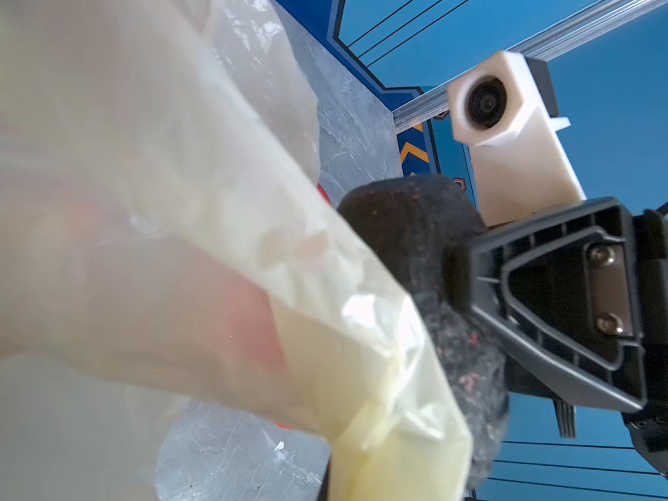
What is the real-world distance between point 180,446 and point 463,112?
307 millimetres

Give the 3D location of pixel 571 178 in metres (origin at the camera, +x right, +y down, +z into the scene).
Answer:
(0.101, -0.028, 0.132)

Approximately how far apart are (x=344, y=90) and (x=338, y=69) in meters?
0.040

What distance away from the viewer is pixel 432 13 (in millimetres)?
607

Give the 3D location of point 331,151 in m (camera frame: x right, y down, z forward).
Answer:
(-0.003, -0.156, 0.559)

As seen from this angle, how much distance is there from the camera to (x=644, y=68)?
0.587 meters

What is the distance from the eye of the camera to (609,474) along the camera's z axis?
0.562 m

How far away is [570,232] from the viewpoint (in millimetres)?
103

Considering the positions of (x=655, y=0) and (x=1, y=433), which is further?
(x=655, y=0)

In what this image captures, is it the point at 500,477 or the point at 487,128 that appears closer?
the point at 487,128

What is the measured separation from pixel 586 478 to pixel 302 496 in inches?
22.86

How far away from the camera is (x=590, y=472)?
1.903 feet

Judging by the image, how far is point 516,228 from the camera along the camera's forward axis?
0.088 metres

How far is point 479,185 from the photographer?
0.522 feet

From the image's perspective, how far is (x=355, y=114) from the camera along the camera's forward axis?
2.165ft

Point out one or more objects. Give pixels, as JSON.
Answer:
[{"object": "dark rough fruit", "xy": [405, 233]}]

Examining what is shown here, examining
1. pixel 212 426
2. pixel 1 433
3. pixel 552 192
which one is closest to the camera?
pixel 552 192

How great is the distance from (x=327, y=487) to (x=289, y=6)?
667mm
